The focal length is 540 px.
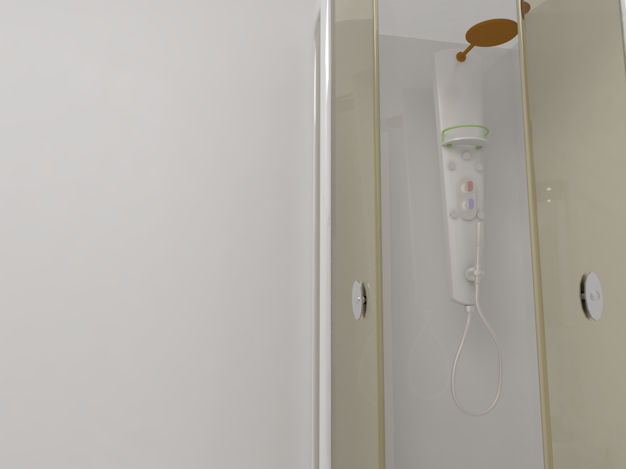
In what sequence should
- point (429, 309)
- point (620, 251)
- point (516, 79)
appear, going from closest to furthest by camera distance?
point (620, 251) < point (429, 309) < point (516, 79)

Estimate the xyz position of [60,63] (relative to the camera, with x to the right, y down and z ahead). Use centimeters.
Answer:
(-92, -62, 197)

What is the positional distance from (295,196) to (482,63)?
883 millimetres

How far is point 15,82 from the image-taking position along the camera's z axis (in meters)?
1.93

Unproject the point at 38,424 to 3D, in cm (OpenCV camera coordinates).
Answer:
(-90, 62, 177)

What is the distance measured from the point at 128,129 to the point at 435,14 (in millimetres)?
1235

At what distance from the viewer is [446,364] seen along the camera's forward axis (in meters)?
2.05

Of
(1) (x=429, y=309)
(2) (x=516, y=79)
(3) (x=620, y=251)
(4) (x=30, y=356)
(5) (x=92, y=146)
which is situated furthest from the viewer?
(2) (x=516, y=79)

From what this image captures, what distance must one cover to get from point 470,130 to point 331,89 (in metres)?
0.59

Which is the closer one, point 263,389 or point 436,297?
point 263,389

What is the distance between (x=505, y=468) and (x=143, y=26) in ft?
7.06

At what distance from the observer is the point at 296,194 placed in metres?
2.07

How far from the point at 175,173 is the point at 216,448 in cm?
98

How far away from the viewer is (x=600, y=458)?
3.87 ft

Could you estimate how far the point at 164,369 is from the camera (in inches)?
73.7

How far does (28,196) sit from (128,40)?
68 cm

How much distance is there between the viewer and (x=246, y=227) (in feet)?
6.59

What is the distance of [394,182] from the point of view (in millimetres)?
2127

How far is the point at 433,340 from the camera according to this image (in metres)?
2.06

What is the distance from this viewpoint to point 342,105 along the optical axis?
168 centimetres

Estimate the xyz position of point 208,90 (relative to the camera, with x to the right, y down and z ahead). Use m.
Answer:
(-0.40, -0.55, 2.06)

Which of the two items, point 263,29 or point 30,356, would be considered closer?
point 30,356

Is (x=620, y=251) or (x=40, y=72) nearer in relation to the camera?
(x=620, y=251)
